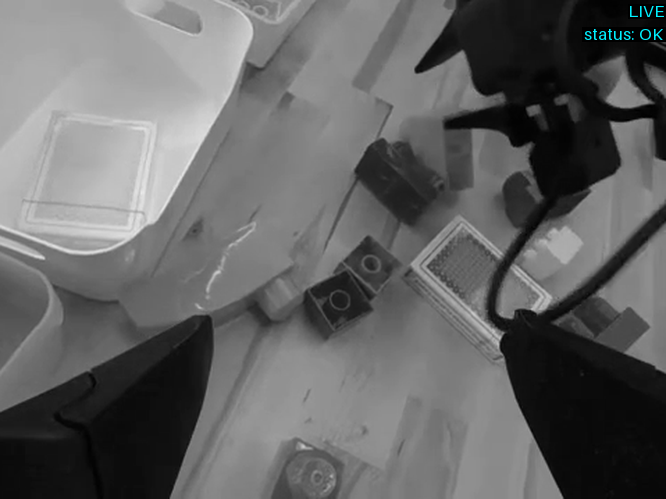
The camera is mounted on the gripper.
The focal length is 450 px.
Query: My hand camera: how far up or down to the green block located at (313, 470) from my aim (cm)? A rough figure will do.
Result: down 12cm
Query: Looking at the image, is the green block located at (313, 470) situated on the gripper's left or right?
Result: left
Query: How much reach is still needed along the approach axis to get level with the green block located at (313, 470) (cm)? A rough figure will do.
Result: 7cm
